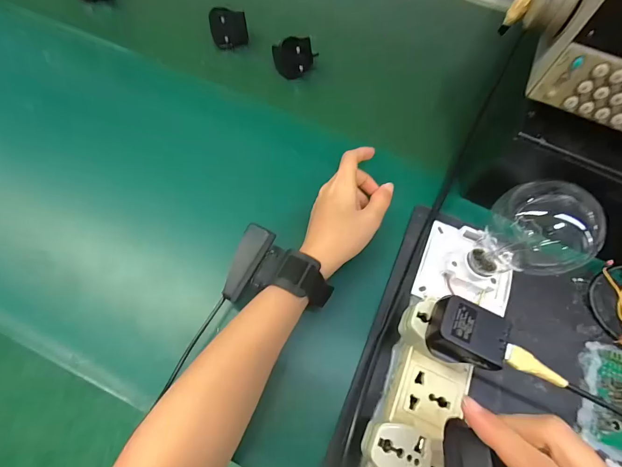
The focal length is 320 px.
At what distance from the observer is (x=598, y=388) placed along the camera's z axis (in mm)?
280

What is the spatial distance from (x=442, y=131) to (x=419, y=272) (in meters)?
0.23

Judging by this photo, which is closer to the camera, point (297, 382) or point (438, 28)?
point (297, 382)

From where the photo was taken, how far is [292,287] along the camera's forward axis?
25.6cm

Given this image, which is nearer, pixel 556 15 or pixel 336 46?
pixel 556 15

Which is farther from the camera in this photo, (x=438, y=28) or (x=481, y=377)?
(x=438, y=28)

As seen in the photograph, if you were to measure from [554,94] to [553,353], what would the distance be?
230 mm

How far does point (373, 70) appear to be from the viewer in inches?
18.88

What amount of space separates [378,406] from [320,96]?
0.42 metres

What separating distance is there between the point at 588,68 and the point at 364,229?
0.20 meters

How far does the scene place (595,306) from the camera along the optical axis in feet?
1.03

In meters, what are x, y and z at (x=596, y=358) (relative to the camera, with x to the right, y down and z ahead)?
(0.260, 0.114, 0.291)

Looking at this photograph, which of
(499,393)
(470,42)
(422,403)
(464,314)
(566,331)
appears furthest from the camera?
(470,42)

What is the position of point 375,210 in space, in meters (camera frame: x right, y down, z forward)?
(0.059, -0.021, 0.293)

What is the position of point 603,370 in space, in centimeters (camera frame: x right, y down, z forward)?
(26.1, 12.2, 28.5)

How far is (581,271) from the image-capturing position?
331 millimetres

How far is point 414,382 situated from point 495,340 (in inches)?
2.90

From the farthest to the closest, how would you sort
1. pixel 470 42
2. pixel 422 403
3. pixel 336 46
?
pixel 336 46, pixel 470 42, pixel 422 403

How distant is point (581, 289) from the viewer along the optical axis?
1.057ft

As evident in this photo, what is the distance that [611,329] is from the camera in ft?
1.00

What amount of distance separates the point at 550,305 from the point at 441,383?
0.15 m

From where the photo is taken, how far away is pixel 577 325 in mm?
311

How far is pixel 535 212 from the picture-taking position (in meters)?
0.22
